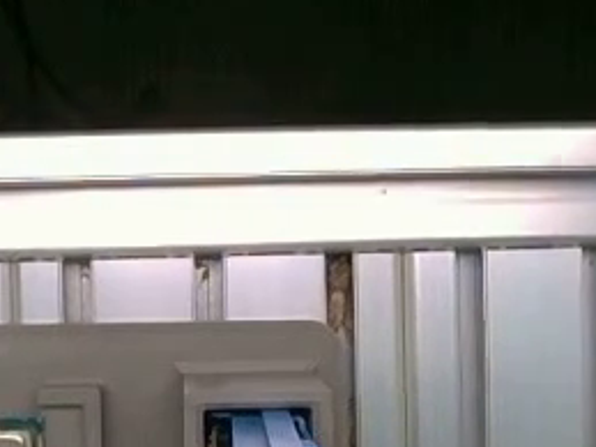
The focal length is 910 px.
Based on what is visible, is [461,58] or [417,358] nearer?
[417,358]

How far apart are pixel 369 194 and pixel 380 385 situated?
0.193ft

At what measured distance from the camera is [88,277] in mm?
272

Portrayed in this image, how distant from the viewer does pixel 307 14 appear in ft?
3.652

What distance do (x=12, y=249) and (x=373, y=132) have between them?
0.115 meters

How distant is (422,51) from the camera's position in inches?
44.40

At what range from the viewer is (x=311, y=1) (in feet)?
3.656

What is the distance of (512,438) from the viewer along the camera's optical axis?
0.285 m

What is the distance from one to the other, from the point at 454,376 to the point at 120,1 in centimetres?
90.4

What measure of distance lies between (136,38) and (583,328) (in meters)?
0.888

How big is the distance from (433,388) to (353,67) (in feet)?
2.848

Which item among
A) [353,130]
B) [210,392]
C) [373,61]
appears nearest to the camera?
[210,392]

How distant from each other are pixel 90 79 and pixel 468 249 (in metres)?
0.872

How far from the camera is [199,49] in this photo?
1098mm

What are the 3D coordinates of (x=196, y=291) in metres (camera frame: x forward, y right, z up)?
(0.274, -0.031, -0.021)

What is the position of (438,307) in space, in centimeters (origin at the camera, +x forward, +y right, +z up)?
(28.4, 4.3, -2.6)

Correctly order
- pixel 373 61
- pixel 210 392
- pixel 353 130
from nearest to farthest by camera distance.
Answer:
1. pixel 210 392
2. pixel 353 130
3. pixel 373 61

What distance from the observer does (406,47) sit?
1.126 m

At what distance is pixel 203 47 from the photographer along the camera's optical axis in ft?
3.603

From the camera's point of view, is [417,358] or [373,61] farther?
[373,61]

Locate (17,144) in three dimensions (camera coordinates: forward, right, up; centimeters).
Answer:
(27.0, -8.5, 2.4)

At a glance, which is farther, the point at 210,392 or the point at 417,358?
the point at 417,358

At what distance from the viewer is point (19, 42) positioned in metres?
1.077
